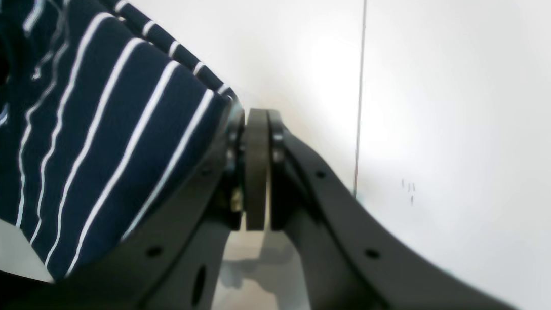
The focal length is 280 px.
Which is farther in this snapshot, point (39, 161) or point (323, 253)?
point (39, 161)

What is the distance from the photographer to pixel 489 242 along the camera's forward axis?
0.18m

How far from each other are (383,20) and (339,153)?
9.1cm

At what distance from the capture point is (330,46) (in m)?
0.19

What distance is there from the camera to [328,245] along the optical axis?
0.217 ft

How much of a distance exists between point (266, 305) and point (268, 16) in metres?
0.22

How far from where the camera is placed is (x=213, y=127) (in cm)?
19.1

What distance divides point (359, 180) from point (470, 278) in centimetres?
9.5

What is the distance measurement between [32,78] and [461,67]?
1.070ft

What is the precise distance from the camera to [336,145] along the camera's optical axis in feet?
0.64

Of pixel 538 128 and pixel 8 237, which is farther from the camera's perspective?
pixel 8 237

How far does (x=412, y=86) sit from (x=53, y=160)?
27.7cm

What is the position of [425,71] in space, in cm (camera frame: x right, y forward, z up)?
(9.5, 18.0, 5.3)

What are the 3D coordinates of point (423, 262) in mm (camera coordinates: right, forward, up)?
(30, 58, -22)

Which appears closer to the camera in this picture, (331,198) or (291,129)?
(331,198)

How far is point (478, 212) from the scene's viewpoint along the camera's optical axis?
0.18m

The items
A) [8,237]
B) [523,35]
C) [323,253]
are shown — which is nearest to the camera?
[323,253]

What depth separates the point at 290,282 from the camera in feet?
0.69

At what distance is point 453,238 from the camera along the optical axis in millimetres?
186

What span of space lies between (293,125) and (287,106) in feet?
0.05

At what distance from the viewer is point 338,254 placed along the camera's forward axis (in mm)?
61

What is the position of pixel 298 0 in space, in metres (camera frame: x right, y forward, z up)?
(0.016, 0.191, 0.107)

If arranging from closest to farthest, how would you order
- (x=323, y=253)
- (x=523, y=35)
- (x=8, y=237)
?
1. (x=323, y=253)
2. (x=523, y=35)
3. (x=8, y=237)
